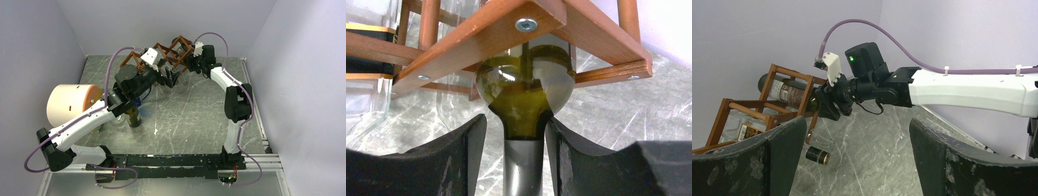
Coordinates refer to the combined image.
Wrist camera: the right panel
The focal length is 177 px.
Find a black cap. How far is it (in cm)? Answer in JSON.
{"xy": [816, 155], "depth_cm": 39.2}
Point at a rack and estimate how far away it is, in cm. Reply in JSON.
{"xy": [765, 107], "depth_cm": 49.3}
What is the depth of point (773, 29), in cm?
51.3
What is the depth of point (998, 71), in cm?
26.8
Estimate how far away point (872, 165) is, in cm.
55.1
